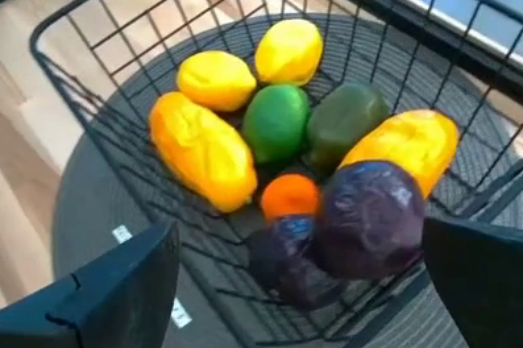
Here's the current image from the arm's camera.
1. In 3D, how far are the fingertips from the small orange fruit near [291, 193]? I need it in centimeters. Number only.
19.3
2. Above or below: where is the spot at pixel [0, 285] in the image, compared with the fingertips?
below
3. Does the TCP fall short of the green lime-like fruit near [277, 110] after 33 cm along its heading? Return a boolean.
false
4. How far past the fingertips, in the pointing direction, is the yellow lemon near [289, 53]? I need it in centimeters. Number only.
26.5
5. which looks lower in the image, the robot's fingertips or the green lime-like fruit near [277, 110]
the robot's fingertips
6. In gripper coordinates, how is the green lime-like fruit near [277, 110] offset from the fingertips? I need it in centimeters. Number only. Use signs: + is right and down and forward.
(-0.1, 2.1, 22.0)
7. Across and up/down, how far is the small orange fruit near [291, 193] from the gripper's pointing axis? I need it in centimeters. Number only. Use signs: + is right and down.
(0.8, 7.1)
